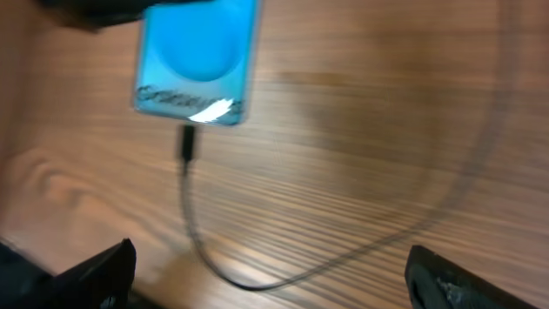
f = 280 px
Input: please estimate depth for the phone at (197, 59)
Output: 7 in.
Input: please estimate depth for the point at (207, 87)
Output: 7 in.
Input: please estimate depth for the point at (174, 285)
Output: 16 in.
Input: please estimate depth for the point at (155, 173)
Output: 18 in.
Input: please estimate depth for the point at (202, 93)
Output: 7 in.
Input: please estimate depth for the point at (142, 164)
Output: 18 in.
